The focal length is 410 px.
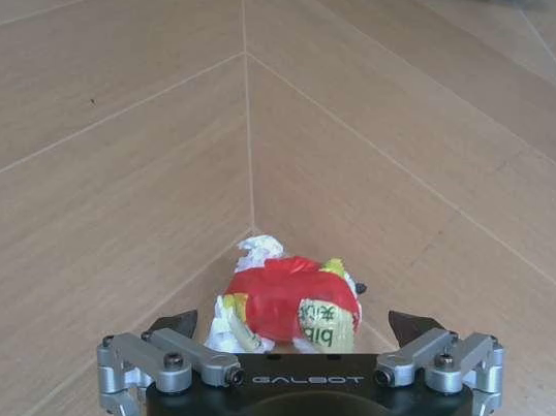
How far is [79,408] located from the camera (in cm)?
19.1

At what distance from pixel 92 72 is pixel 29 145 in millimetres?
86

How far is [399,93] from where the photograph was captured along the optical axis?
401mm

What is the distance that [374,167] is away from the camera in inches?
13.12

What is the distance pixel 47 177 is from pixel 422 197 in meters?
0.274

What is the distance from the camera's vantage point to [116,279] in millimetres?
232

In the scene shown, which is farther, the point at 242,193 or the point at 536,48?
the point at 536,48

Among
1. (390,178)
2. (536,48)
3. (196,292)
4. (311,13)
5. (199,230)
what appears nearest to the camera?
(196,292)

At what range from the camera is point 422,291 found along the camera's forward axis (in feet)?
0.897

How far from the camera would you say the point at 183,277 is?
24.2 centimetres

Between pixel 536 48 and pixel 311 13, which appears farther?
pixel 536 48

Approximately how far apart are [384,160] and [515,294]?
0.463 ft

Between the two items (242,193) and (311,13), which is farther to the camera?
(311,13)

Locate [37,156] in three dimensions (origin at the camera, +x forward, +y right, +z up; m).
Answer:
(0.268, -0.160, 0.034)

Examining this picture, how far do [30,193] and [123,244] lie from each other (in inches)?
2.69

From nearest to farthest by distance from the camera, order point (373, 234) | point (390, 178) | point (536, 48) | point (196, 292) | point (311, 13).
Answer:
1. point (196, 292)
2. point (373, 234)
3. point (390, 178)
4. point (311, 13)
5. point (536, 48)

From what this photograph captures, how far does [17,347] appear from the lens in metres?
0.200

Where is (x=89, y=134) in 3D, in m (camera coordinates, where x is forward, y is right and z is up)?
(0.288, -0.134, 0.052)

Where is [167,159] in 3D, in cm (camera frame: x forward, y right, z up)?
(29.1, -7.9, 3.5)

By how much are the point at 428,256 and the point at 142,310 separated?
7.84 inches

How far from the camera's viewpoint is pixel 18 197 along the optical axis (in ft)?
0.812

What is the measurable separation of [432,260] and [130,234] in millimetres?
209

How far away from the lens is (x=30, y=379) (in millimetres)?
193
